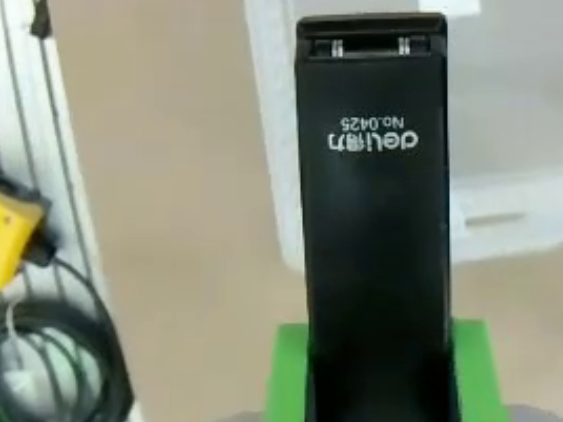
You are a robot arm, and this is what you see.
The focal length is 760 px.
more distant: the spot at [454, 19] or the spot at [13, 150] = spot at [13, 150]
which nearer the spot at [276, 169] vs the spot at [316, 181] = spot at [316, 181]
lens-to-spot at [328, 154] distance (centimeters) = 12.8
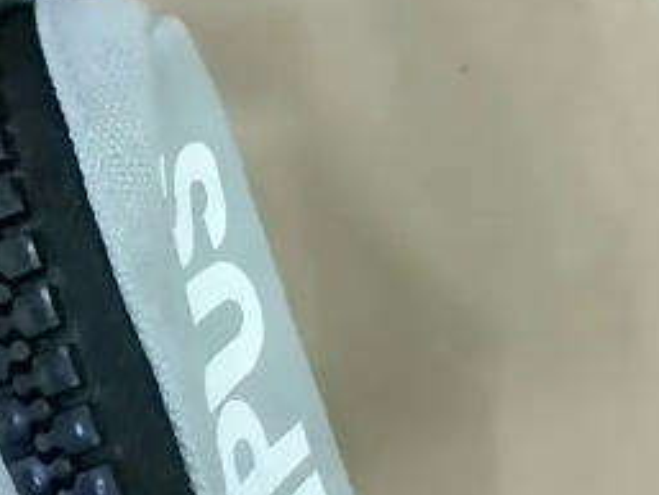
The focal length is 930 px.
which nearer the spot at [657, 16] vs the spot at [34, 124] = spot at [34, 124]
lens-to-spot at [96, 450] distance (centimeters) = 11.0
